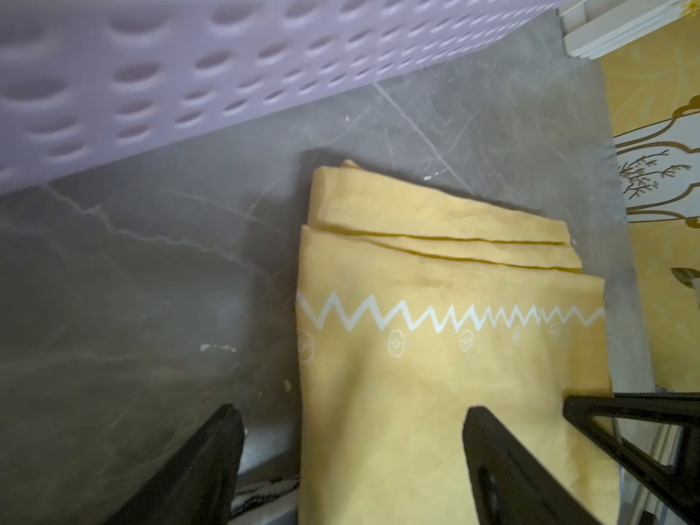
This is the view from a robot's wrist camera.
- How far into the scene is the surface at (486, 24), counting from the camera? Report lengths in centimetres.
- Looks like 14.3 centimetres.
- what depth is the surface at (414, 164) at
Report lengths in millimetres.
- 175 millimetres, roughly.
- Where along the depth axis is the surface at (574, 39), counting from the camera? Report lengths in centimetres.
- I'd say 31.3 centimetres.
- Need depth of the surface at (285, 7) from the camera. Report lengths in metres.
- I'd estimate 0.057 metres.
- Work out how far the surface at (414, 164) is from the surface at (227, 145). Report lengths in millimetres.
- Roughly 103 millimetres.
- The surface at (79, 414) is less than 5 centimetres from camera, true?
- no
